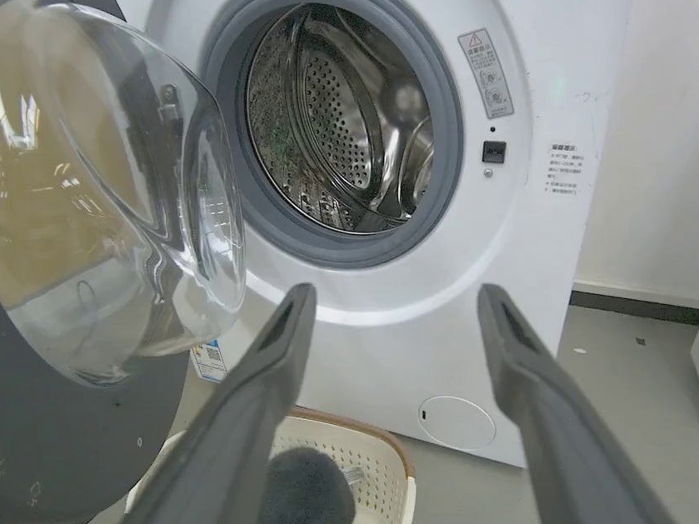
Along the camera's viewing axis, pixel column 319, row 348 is 0.614 metres out.
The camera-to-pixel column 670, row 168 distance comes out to 0.728 metres.
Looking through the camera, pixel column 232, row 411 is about 0.077 metres away.
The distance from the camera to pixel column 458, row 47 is 0.378 metres.
